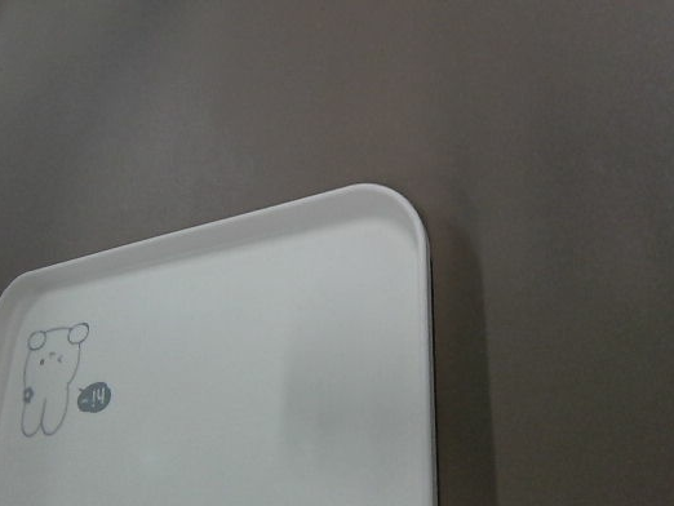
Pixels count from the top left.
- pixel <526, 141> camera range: 0.24 m
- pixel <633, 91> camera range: 0.22 m
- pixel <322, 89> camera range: 0.31 m
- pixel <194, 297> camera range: 0.31 m
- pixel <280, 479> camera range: 0.25 m
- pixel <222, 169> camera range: 0.33 m
